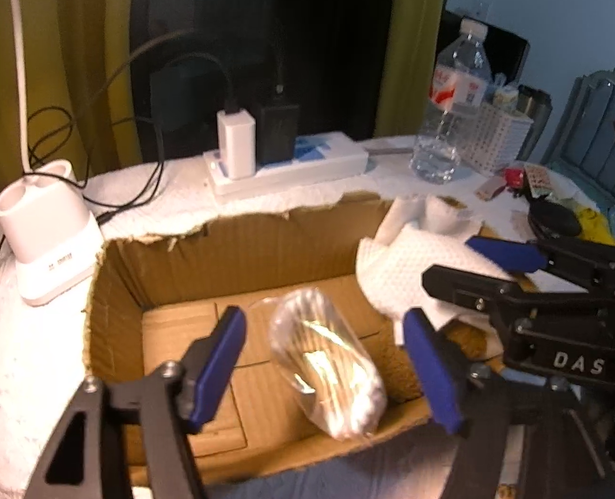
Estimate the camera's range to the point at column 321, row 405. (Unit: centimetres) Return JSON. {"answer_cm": 11.1}
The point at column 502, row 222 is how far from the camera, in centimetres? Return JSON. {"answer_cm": 31.9}
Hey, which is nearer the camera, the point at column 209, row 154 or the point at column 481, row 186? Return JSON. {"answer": "point at column 209, row 154"}
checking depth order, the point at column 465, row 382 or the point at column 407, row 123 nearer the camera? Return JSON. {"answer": "point at column 465, row 382"}
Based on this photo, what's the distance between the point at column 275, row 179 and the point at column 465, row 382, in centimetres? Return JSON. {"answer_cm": 26.4}
